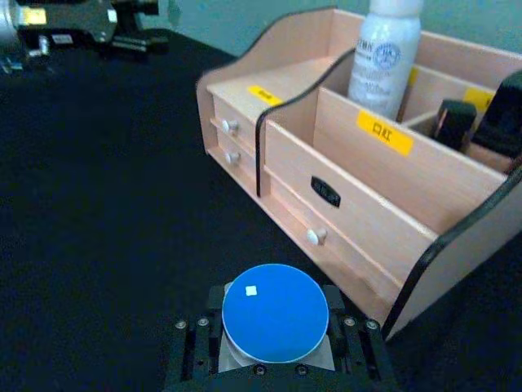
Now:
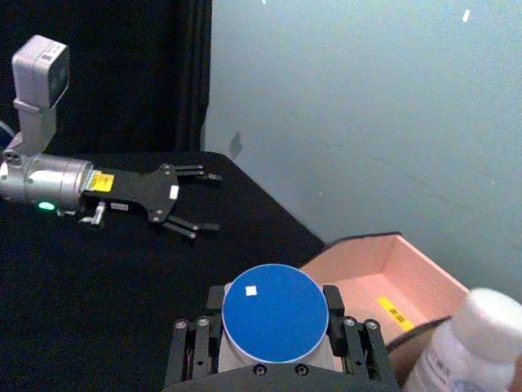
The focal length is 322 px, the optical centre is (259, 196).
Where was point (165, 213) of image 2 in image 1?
[110, 35]
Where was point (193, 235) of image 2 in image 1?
[144, 49]
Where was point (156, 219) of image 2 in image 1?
[102, 40]
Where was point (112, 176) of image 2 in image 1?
[42, 10]
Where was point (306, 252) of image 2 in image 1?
hidden
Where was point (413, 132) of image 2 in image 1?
out of view
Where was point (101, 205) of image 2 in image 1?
[42, 38]
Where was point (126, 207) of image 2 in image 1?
[68, 39]
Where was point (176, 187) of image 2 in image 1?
[113, 11]
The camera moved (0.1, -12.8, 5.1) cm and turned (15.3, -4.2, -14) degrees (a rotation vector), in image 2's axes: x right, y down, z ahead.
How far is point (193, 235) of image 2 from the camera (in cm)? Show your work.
Same point in image 1: (144, 49)
Lens distortion: small
Without the rotation = (144, 49) rotated by (-15.3, 4.2, 14) degrees = (203, 127)
Shift in y = 127 - 235 = -108 px
Pixels from centre = 127 - 196 = -69 px
Depth = (focal length × move down - pixels from centre × move ahead) / shift = (322 × (-12.8) - (-69) × 5.1) / (-108) = (-4121.6 - (-351.9)) / (-108) = -3769.7 / (-108) = 34.9 cm
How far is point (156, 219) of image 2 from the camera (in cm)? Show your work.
Same point in image 1: (102, 40)
Lens distortion: small
Without the rotation = (102, 40) rotated by (-15.3, 4.2, 14) degrees = (170, 112)
Shift in y = 112 - 219 = -107 px
Pixels from centre = 112 - 196 = -84 px
Depth = (focal length × move down - pixels from centre × move ahead) / shift = (322 × (-12.8) - (-84) × 5.1) / (-107) = (-4121.6 - (-428.4)) / (-107) = -3693.2 / (-107) = 34.5 cm
